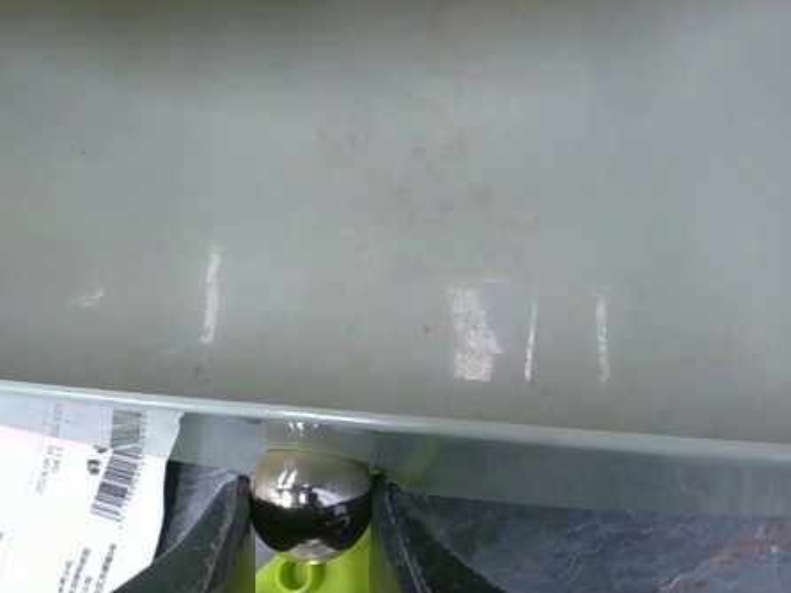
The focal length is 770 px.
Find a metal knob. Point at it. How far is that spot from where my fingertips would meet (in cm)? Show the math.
Where the fingertips would meet: at (314, 499), depth ≈ 15.0 cm
Metal knob: at (307, 489), depth ≈ 12.7 cm
Forward = object depth - fingertip depth = 12.7 - 15.0 = -2.3 cm
Right of the fingertips ≈ -0.1 cm
Down from the fingertips ≈ -0.4 cm
Distance = √(forward² + right² + down²) = √((-2.3)² + (-0.1)² + (-0.4)²) = 2.3 cm
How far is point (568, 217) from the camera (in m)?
0.182
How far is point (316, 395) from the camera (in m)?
0.186
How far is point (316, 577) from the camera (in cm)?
18.3
